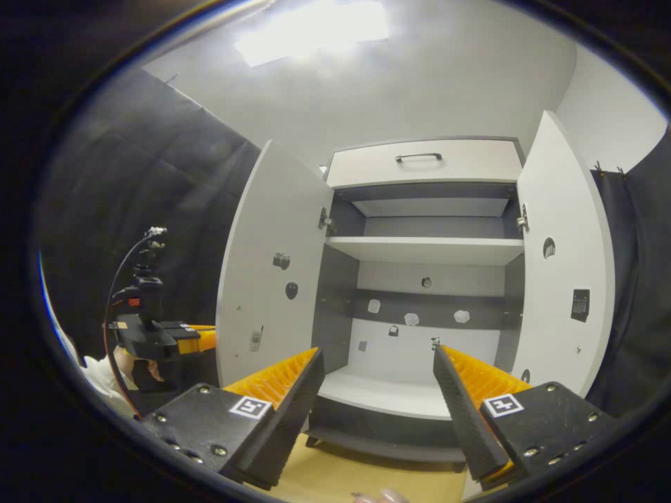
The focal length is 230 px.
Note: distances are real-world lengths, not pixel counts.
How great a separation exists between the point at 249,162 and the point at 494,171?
0.948 meters

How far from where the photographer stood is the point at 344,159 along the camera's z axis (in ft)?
1.961

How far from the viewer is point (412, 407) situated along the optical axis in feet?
1.243

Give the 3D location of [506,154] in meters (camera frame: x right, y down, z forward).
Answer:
(0.390, -0.273, 0.367)

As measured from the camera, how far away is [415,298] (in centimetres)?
66.6

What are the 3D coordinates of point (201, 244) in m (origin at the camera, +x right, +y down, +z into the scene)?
(-0.521, -0.031, 0.751)

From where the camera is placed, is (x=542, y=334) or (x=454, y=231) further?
(x=454, y=231)

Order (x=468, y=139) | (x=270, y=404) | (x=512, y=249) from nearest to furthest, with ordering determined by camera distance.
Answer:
(x=270, y=404) < (x=512, y=249) < (x=468, y=139)

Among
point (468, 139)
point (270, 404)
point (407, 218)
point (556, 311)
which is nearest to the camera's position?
point (270, 404)

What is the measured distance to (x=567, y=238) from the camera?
0.154 meters

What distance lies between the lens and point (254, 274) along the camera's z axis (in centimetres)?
35.2

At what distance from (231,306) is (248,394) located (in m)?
0.252

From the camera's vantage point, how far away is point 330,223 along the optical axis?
564mm

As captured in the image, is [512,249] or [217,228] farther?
[217,228]

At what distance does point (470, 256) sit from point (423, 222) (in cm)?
26.8

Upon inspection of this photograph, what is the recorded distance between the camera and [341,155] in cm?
61.3

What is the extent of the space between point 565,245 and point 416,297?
537mm

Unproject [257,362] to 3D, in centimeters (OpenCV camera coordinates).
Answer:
(-14.9, 22.0, 33.7)

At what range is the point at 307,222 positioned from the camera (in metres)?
0.491

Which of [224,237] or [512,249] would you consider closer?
[512,249]

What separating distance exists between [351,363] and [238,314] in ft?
1.817

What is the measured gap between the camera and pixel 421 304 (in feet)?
2.134

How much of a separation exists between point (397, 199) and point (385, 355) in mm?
572
